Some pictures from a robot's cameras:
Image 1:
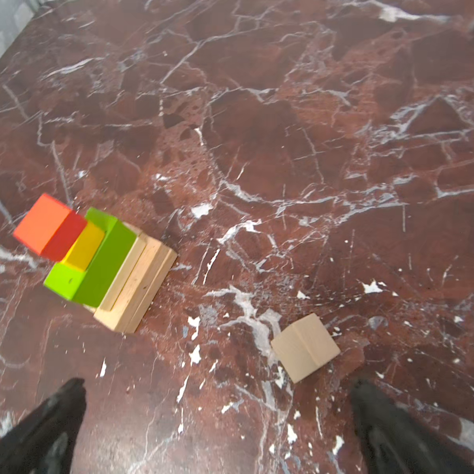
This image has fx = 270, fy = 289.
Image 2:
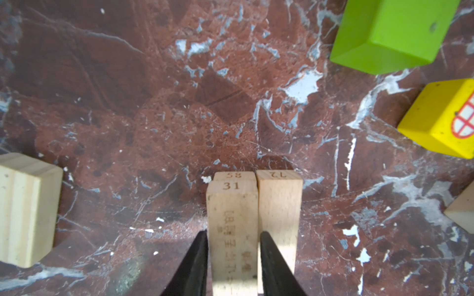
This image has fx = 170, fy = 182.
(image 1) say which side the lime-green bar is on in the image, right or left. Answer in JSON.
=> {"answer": "left"}
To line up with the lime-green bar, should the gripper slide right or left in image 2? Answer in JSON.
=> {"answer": "right"}
